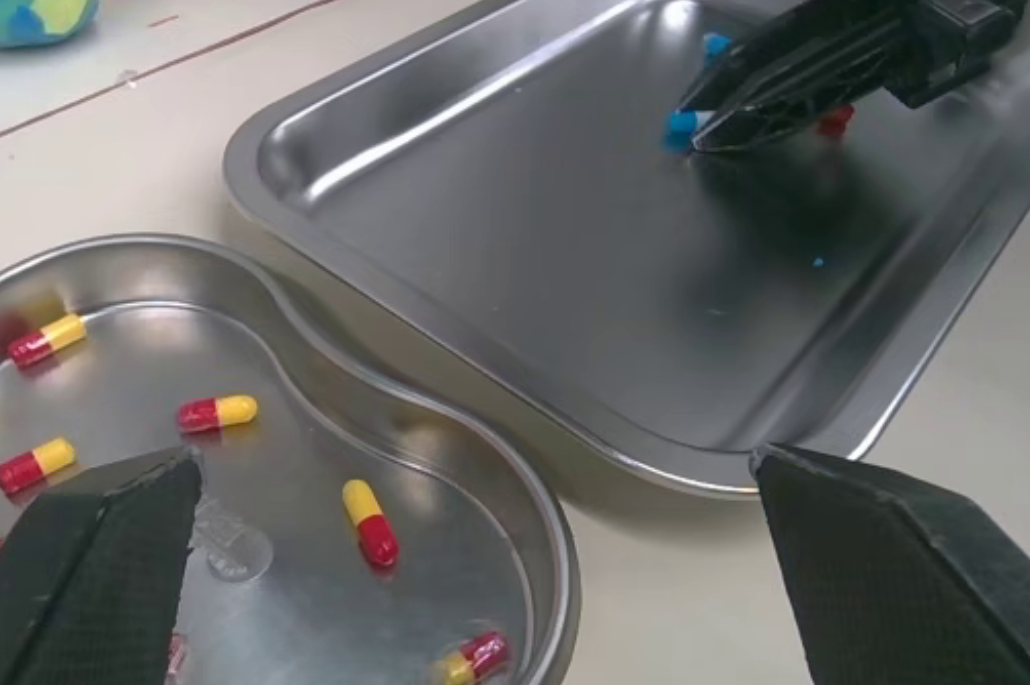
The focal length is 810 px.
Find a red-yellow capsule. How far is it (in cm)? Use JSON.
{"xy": [378, 542], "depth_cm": 18.7}
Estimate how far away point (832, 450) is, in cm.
18.5
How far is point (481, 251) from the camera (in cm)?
26.3
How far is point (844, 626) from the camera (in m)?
0.081
